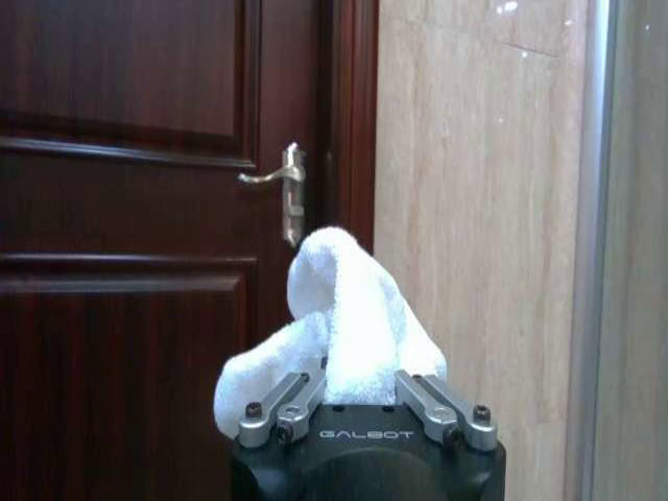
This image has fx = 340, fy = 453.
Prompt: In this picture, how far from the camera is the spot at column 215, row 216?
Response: 63.6 centimeters

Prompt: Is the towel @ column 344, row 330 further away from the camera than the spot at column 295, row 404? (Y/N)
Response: Y

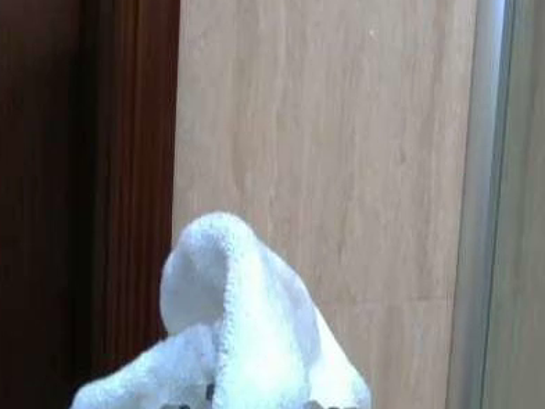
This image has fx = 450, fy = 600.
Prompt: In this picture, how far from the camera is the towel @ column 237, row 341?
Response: 17.2 centimeters

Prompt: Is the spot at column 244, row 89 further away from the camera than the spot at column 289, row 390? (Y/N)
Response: Y

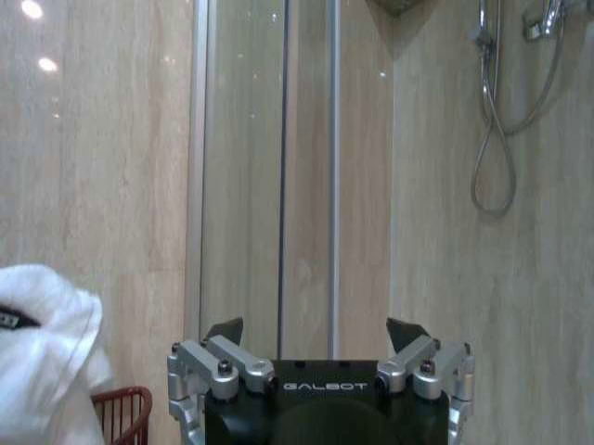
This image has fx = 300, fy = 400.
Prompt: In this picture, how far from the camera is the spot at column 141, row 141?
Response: 72.6 centimeters

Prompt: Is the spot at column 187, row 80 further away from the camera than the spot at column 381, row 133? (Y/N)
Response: N

